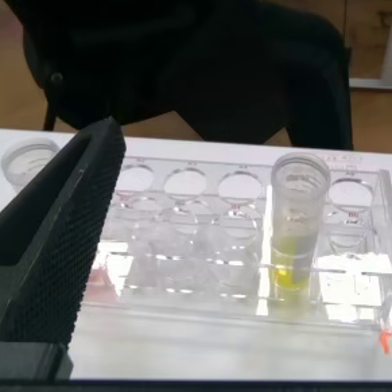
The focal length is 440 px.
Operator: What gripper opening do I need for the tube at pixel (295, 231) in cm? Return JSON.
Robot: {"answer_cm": 2.7}
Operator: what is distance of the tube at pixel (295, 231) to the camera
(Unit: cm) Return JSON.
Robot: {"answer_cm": 23.9}
